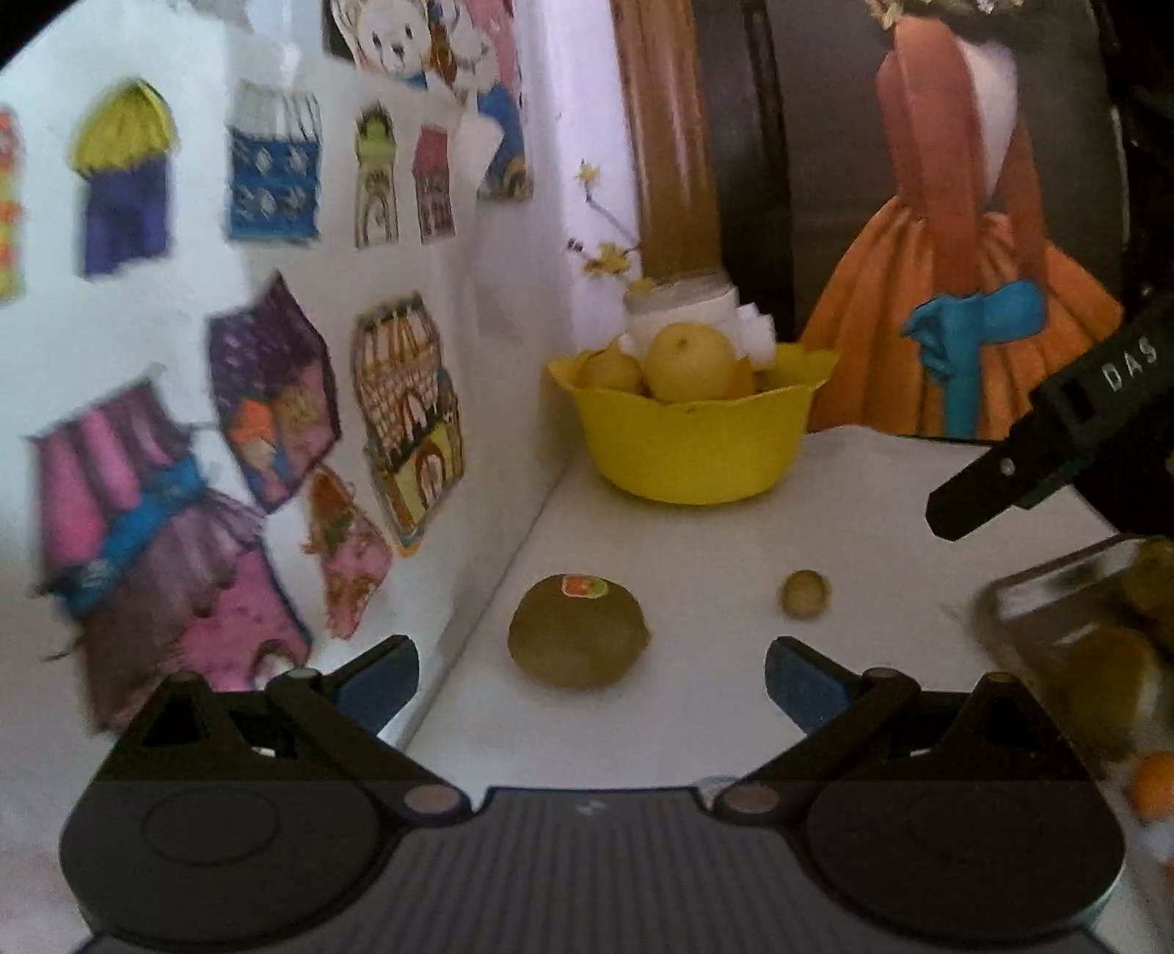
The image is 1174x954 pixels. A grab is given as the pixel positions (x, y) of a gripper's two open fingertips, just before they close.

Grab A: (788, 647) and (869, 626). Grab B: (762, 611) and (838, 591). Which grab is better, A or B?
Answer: B

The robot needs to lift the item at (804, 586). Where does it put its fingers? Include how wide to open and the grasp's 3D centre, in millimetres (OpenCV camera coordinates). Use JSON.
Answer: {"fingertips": [[765, 610], [842, 599]], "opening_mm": 48, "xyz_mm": [119, 52, 285]}

